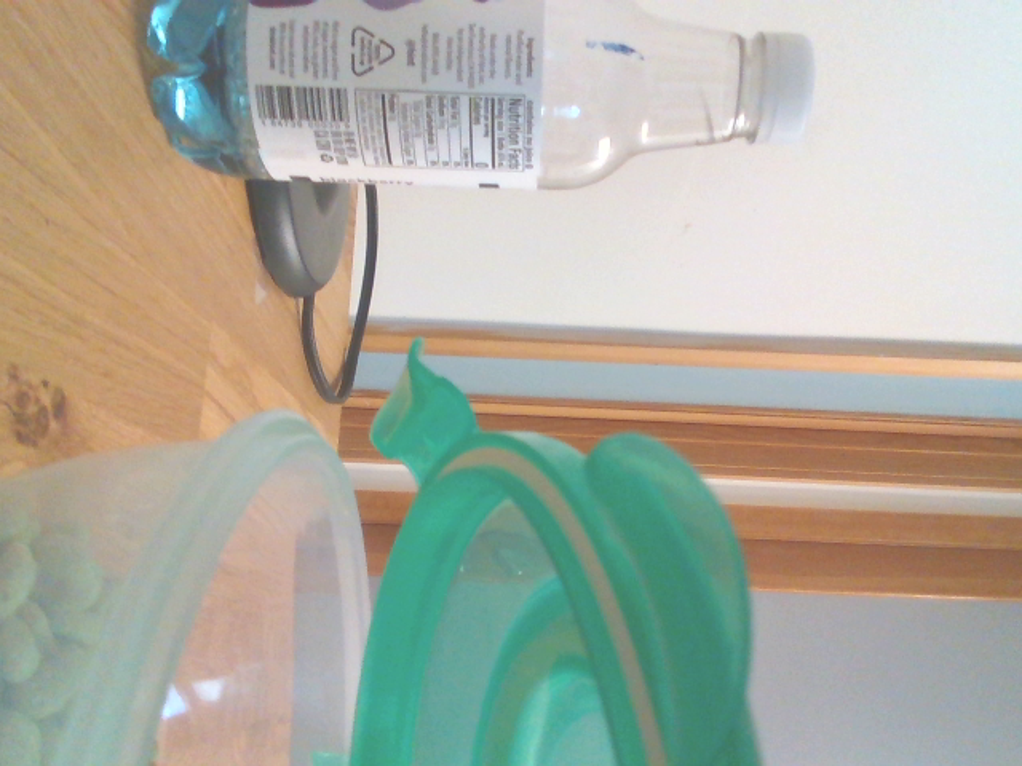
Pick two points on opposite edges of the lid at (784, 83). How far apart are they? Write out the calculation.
Physical size ≈ 3.3 cm
Endpoints: (783, 143), (786, 33)
Apparent size = sqrt((786 - 783)^2 + (143 - 33)^2) = 110 px
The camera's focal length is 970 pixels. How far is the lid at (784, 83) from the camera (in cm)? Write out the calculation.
Distance = focal length * physical size / apparent size = 970 * 3.3 / 110 = 29.1 cm
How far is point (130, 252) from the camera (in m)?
0.29
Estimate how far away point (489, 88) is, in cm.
28.4
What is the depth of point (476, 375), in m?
1.68
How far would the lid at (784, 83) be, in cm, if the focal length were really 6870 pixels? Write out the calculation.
Distance = focal length * physical size / apparent size = 6870 * 3.3 / 110 = 206.1 cm
